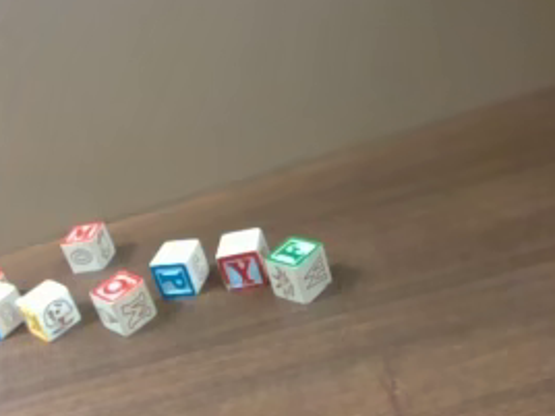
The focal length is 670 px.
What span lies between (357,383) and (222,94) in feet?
1.029

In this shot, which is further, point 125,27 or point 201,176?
point 201,176

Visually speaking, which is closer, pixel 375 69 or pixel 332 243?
pixel 332 243

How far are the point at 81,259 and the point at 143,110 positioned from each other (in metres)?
0.143

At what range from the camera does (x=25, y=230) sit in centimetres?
62.7

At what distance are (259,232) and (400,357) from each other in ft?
0.473

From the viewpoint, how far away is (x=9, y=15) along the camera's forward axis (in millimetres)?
541

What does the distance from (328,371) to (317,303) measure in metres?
0.065

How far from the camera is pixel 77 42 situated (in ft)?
1.831

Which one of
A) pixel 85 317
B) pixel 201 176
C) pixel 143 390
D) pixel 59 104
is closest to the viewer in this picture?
pixel 143 390

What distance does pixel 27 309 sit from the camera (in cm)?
47.3

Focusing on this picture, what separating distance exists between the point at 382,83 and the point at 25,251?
0.365 metres

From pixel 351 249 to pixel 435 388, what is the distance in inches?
5.87

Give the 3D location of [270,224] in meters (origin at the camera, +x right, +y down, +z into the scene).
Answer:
(-0.007, 0.013, 0.546)

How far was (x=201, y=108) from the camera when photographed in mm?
597

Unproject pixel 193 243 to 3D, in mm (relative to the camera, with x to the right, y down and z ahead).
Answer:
(-62, 26, 491)

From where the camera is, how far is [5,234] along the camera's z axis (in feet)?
2.055

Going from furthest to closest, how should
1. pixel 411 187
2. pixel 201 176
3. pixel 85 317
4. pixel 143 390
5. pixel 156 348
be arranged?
pixel 201 176 → pixel 411 187 → pixel 85 317 → pixel 156 348 → pixel 143 390

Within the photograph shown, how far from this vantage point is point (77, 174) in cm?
61.0

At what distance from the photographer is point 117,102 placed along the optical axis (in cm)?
58.5

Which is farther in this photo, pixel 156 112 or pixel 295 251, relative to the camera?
pixel 156 112

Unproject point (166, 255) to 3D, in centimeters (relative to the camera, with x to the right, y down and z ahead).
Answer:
(-8.1, 3.4, 48.5)

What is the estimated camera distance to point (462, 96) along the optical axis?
24.54 inches
